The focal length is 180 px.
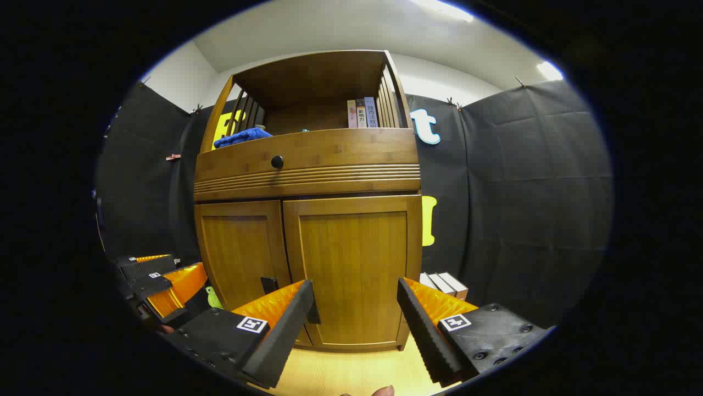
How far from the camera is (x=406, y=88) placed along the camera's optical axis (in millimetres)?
956

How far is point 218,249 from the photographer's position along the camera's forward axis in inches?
13.19

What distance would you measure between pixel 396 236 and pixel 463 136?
3.614ft

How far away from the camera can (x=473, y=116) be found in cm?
87.3

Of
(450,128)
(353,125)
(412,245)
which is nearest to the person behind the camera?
(412,245)

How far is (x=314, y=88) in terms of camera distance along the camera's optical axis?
0.601 meters

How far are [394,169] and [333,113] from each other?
59.7 centimetres

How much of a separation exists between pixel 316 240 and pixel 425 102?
1.210m

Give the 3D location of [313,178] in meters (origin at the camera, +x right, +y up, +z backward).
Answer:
(-0.076, 0.053, -0.335)

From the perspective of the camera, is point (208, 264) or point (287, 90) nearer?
point (208, 264)

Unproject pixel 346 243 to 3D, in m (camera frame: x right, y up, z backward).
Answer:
(-0.012, -0.093, -0.336)

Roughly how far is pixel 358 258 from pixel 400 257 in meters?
0.086

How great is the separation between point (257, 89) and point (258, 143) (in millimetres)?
480

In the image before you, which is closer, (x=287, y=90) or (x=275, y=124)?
(x=287, y=90)

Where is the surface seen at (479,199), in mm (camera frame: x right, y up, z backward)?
(779, 17, -880)

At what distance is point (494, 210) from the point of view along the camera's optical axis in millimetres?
777

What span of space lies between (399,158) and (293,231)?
273mm

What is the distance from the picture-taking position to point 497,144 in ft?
2.400

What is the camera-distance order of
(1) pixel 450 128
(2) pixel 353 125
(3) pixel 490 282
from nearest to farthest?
(2) pixel 353 125 < (3) pixel 490 282 < (1) pixel 450 128

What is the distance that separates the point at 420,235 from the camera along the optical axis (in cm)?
33.1

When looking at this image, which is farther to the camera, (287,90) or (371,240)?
(287,90)

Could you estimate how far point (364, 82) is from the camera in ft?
1.872

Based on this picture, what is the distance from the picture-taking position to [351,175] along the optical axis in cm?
33.6
